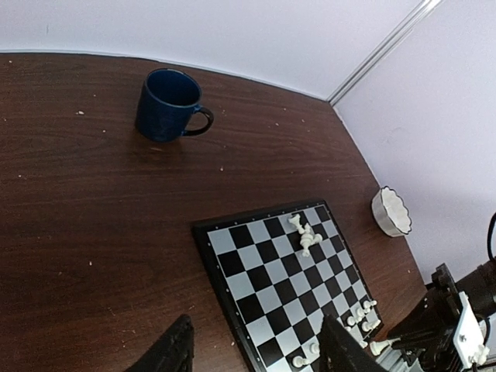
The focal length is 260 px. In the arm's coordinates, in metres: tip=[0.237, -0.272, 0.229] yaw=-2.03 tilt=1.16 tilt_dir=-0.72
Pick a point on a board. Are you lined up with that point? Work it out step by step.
Board: at (276, 292)
Spot straight below the gripper: (156, 344)
Gap right in the image ≈ 0.148 m
Gap up in the image ≈ 0.087 m
Image right, in the arm's axes = (cos(yaw), sin(yaw)) = (cos(-2.03), sin(-2.03)) = (-0.443, -0.896)
Image up, in the arm's axes = (-sin(yaw), cos(yaw)) = (0.896, -0.443)
Move = gap right · image right + gap up · image up = 0.148 · (-0.443, -0.896) + 0.087 · (0.896, -0.443) = (0.012, -0.171) m
Target = tip + move = (0.237, -0.272) + (0.012, -0.171) = (0.249, -0.443) m
Length of the move = √(0.012² + (-0.171)²) = 0.171 m
Lined up (within 0.02 m)? 0.171 ≥ 0.02, so no
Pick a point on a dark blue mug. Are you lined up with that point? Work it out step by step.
Dark blue mug: at (171, 94)
Spot straight below the gripper: (156, 344)
Gap right in the image ≈ -0.070 m, ignoring height (the point only appears right of the landing spot because of the viewpoint)
Gap up in the image ≈ 0.349 m
Image right, in the arm's axes = (cos(yaw), sin(yaw)) = (cos(-2.03), sin(-2.03)) = (-0.443, -0.896)
Image up, in the arm's axes = (-sin(yaw), cos(yaw)) = (0.896, -0.443)
Move = gap right · image right + gap up · image up = -0.070 · (-0.443, -0.896) + 0.349 · (0.896, -0.443) = (0.344, -0.092) m
Target = tip + move = (0.237, -0.272) + (0.344, -0.092) = (0.581, -0.364) m
Length of the move = √(0.344² + (-0.092)²) = 0.356 m
Lined up (within 0.02 m)? 0.356 ≥ 0.02, so no
